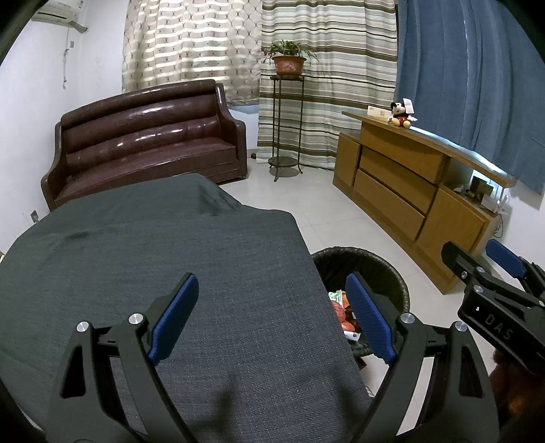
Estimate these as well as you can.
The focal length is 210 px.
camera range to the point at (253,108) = 206.0 centimeters
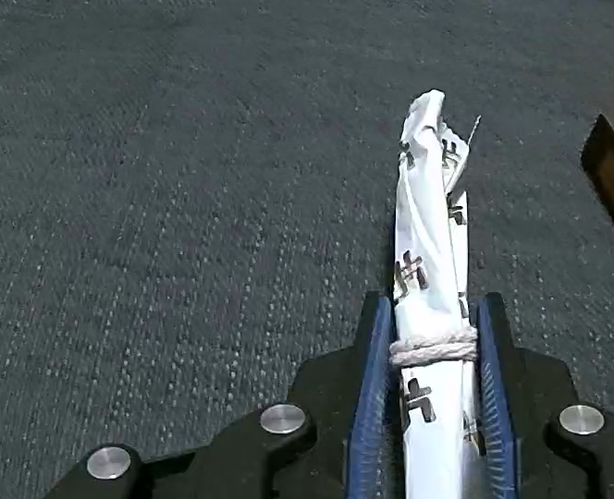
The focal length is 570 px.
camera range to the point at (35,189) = 17.4 centimeters
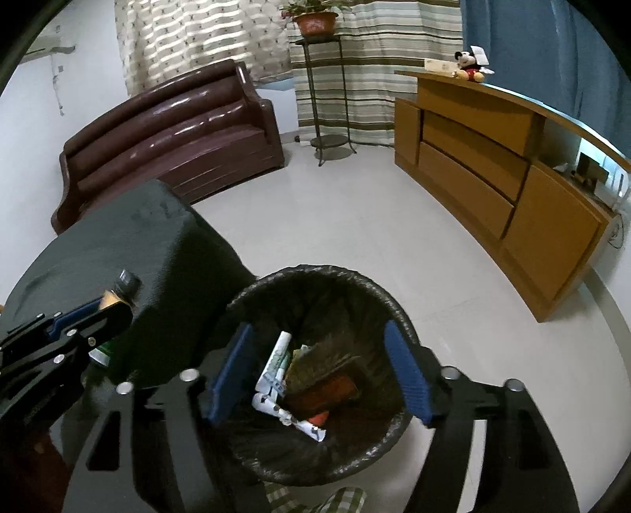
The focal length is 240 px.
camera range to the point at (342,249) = 103.4 centimeters
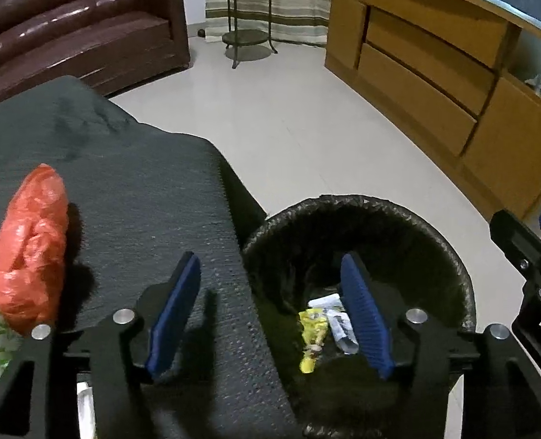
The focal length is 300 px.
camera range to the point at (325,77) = 147.3 centimeters
